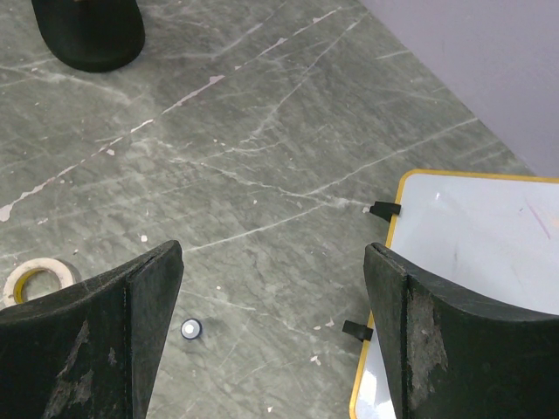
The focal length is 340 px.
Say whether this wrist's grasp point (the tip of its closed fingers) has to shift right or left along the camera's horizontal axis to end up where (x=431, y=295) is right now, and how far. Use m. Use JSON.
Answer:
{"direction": "right", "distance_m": 0.040}

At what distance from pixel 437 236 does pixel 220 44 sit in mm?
378

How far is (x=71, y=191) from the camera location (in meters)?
0.377

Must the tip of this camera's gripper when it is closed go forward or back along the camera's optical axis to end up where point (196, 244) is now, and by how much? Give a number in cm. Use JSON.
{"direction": "forward", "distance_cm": 23.5}

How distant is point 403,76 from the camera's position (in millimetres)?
519

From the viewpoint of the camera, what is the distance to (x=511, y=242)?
351 mm

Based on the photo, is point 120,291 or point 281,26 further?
point 281,26

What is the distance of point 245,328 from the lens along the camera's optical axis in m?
0.367

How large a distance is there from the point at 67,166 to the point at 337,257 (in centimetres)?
32.7

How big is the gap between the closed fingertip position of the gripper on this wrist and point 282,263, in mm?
251

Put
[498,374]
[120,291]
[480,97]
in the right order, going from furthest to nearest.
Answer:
[480,97], [120,291], [498,374]

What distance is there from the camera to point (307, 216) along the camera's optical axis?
0.420 metres

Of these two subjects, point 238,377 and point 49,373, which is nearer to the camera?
point 49,373

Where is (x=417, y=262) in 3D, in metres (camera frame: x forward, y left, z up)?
(0.378, -0.145, -0.061)

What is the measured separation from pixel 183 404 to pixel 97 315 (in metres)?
0.310

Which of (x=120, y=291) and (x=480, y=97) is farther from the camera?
(x=480, y=97)

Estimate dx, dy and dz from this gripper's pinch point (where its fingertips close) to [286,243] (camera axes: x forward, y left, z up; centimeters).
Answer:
(25.5, -0.4, -2.6)

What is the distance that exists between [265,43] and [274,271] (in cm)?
32.4

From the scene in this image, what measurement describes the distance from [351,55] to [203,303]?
0.407 metres

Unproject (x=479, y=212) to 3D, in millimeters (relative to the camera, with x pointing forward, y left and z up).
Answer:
(375, -213, -6)

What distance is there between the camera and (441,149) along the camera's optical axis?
490 millimetres

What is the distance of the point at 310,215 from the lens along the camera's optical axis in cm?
42.1

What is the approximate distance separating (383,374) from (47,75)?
51.2 centimetres

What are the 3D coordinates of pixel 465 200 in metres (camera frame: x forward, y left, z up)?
(0.387, -0.204, 0.008)

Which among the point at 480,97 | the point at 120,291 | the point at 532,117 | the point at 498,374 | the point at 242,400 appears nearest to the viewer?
the point at 498,374

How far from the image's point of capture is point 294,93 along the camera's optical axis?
47.2cm

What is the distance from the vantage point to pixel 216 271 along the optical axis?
14.94 inches
